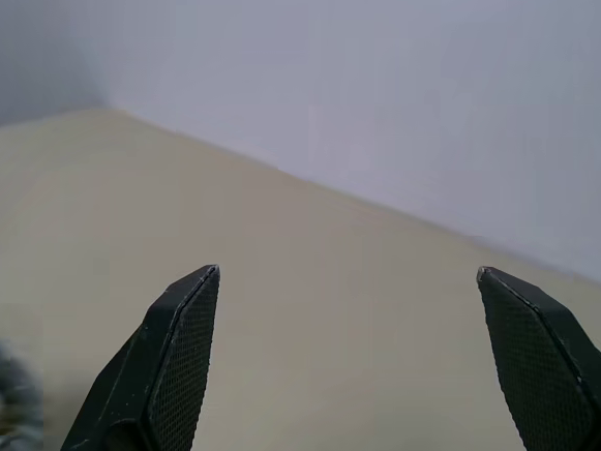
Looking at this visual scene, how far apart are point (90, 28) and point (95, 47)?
0.04m

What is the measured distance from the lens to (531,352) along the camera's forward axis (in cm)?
8.1

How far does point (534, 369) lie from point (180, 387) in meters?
0.07

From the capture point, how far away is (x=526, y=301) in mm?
84

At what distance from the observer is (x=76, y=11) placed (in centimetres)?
79.3

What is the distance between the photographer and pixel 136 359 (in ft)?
0.23

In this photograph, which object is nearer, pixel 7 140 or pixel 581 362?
pixel 581 362

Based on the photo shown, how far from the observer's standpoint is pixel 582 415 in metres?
0.06

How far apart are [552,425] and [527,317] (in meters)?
0.02

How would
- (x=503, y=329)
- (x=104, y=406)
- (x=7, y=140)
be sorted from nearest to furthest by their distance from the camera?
(x=104, y=406) < (x=503, y=329) < (x=7, y=140)

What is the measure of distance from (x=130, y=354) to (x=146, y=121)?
2.710 feet

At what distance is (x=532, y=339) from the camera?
80 mm

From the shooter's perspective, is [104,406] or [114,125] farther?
[114,125]

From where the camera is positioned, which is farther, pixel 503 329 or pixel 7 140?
pixel 7 140

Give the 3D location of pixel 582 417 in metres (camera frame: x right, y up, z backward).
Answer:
(0.045, -0.030, -0.064)

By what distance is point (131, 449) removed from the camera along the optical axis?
64mm

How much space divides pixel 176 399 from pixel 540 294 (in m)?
0.08

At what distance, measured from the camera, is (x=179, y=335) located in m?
0.08

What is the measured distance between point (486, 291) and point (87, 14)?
92.8cm

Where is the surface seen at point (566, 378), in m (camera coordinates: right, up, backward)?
(0.045, -0.026, -0.069)

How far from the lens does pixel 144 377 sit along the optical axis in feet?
0.22

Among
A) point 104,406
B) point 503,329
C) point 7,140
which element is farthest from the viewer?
point 7,140

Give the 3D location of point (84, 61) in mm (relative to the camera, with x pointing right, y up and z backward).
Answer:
(-438, 332, -821)
